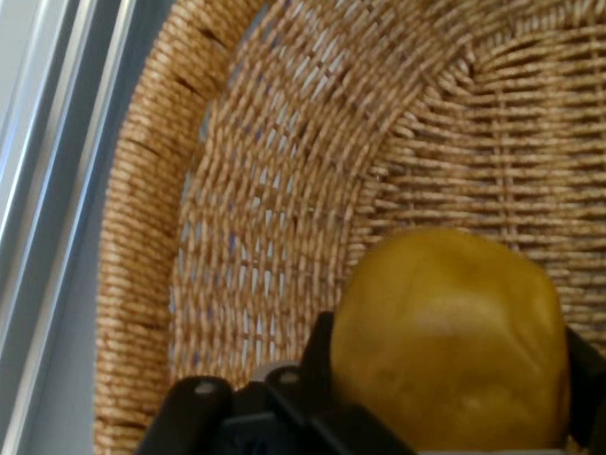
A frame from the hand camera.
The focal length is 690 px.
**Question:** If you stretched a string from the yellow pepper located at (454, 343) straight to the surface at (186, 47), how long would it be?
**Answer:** It comes to 10.8 cm.

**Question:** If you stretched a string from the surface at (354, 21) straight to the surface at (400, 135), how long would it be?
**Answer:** It comes to 4.0 cm.

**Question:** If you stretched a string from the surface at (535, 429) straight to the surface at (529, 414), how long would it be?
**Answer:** It comes to 0.3 cm.

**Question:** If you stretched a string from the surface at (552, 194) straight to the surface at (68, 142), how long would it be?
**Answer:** It comes to 23.5 cm.

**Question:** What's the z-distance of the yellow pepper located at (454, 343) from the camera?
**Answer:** Somewhere near 13.5 cm.

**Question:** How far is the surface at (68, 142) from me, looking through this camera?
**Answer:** Looks like 34.4 cm.

